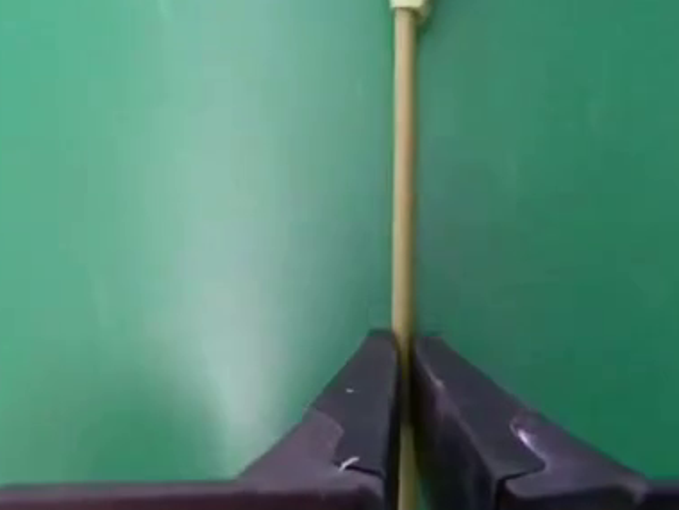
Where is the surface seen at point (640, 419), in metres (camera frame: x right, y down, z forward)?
(0.059, 0.032, 0.111)

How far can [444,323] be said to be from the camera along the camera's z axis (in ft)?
0.369

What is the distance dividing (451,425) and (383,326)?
41mm

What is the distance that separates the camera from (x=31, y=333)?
0.117 meters

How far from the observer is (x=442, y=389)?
0.080 m

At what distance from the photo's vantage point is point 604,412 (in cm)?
11.0

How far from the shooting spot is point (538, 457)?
6.1 cm

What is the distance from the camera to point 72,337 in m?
0.117

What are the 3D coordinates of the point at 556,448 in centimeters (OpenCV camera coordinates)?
(2.4, 2.1, 6.3)

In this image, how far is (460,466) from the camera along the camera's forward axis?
0.071 metres

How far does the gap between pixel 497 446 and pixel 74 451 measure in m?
0.089

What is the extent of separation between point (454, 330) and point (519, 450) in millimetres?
50

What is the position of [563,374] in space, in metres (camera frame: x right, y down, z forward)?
(0.043, 0.023, 0.111)

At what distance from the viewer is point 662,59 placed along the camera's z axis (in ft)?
0.382

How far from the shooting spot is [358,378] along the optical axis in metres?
0.084

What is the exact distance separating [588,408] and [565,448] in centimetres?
5.3

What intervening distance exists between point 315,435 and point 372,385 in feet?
0.053

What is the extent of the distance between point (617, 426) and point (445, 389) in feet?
0.171
